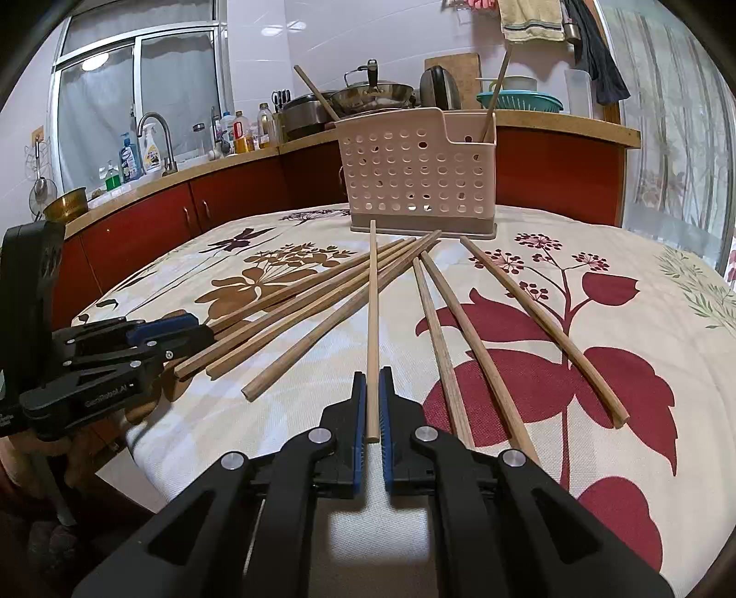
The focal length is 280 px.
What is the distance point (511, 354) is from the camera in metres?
0.14

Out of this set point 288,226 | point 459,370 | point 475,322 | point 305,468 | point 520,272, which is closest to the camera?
point 305,468

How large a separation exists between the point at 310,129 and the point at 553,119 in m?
0.95

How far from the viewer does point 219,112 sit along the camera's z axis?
119.3cm

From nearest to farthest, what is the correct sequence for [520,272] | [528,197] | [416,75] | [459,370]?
[459,370], [520,272], [528,197], [416,75]

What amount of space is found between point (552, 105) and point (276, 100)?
122.4 centimetres

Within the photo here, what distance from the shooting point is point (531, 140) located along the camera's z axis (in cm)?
44.1

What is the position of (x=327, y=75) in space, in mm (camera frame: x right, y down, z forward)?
(-244, -1336, 1176)

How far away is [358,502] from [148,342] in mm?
146

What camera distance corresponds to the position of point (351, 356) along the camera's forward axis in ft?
0.49

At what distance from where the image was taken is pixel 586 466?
74mm

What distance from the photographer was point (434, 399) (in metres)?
0.12

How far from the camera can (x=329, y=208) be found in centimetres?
60.0

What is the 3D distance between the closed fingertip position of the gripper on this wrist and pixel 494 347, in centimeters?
6.9

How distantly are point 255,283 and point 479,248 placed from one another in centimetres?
22.5

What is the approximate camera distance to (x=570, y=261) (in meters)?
0.22

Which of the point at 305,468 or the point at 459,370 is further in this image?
the point at 459,370

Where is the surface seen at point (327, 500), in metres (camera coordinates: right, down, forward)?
(-0.016, 0.069, 0.085)

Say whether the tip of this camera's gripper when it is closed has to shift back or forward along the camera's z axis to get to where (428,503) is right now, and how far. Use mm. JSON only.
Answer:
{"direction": "back", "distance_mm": 49}

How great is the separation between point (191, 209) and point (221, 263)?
0.62m

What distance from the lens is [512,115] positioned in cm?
42.2

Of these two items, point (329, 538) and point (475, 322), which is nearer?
point (329, 538)

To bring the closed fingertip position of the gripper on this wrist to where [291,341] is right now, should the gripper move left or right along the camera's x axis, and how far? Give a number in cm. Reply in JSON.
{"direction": "left", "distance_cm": 5.0}

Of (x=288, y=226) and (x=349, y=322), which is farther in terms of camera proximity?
(x=288, y=226)

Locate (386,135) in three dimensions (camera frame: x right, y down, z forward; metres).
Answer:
(0.017, -0.190, 0.264)

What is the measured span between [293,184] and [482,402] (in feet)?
3.49

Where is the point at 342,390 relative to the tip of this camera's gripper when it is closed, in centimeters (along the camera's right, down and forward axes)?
(-1.5, 0.2, 0.3)
